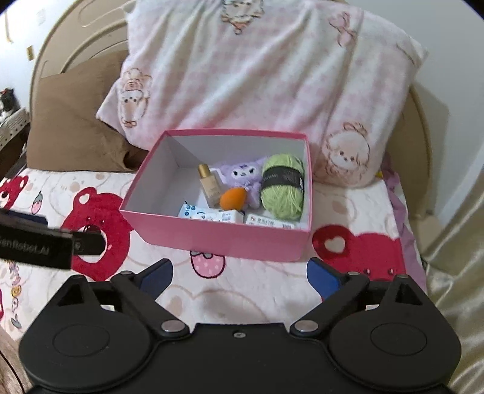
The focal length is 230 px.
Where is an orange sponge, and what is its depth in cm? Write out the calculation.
Location: (232, 198)
Opposite edges: (220, 198), (247, 199)
Size in the image = sqrt((247 - 220)**2 + (199 - 198)**2) = 27 px
Actual size ~ 4.7 cm
Distance from the camera = focal length * actual size / size in the image = 230 * 4.7 / 27 = 40.0 cm
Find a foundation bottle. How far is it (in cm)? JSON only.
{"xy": [209, 185], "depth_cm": 43.1}
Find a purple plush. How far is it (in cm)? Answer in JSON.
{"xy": [242, 177], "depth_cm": 43.0}
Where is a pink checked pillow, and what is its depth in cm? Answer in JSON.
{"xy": [257, 70], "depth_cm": 36.2}
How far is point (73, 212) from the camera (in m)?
0.460
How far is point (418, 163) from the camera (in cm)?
53.2
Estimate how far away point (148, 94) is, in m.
0.416
